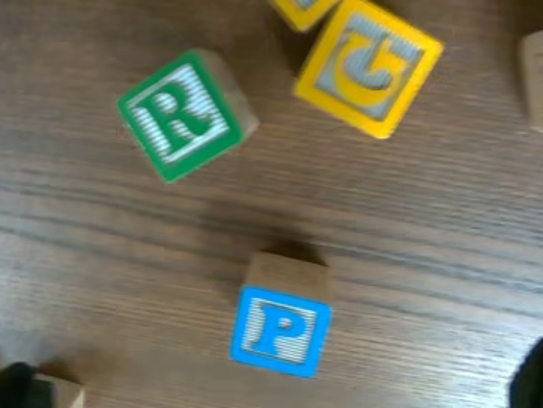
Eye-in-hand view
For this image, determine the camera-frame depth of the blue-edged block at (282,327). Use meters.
about 0.166 m
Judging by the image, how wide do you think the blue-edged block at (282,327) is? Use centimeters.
about 3.0 cm
